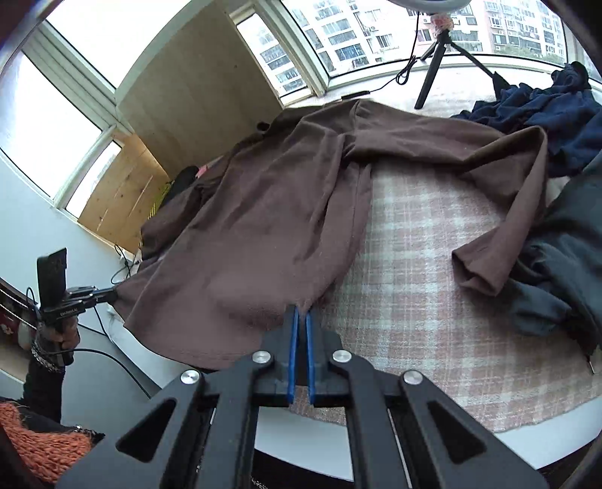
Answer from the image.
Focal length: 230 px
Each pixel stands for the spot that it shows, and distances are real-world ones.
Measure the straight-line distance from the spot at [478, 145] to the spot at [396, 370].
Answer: about 300 mm
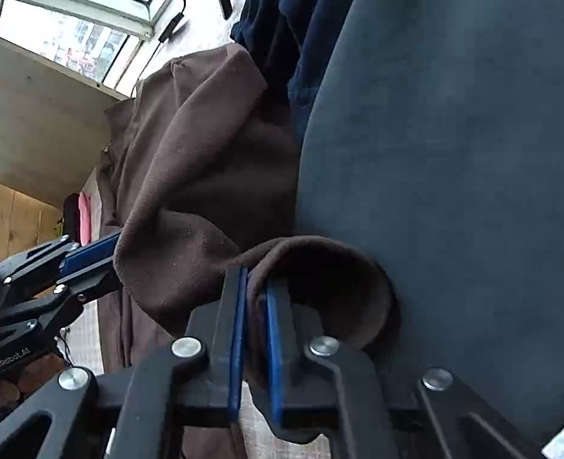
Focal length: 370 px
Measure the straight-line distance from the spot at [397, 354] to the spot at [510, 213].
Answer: about 66 mm
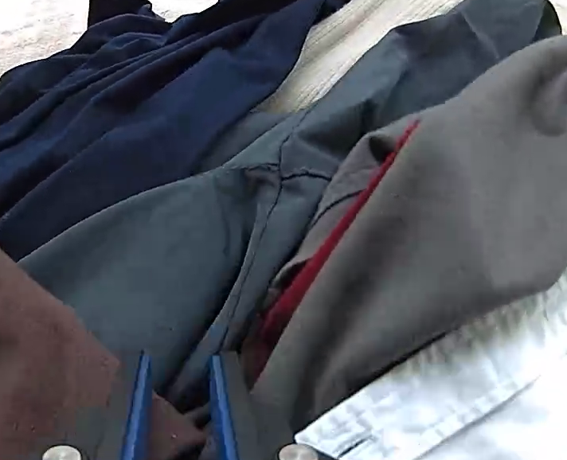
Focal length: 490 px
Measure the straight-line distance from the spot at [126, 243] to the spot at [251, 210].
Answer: about 47 mm
